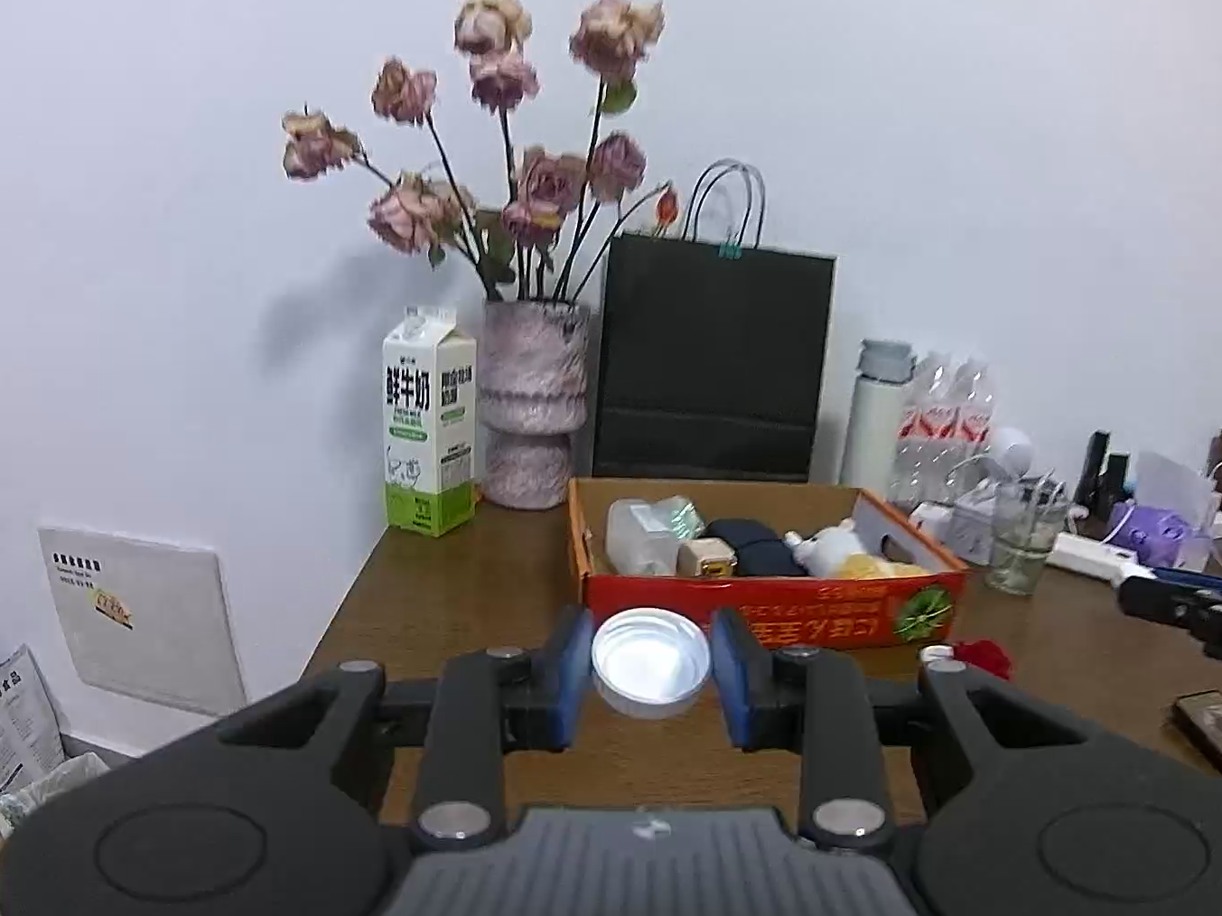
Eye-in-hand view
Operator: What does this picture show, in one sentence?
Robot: A gripper holds a round white object above a brown table that has various household items set against a white wall.
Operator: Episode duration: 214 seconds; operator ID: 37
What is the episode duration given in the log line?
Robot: The episode duration is 214 seconds.
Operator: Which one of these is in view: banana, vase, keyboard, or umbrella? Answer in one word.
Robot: Vase
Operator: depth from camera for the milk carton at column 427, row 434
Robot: Close to 631 mm.
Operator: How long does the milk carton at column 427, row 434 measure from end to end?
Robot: 229 mm or so.
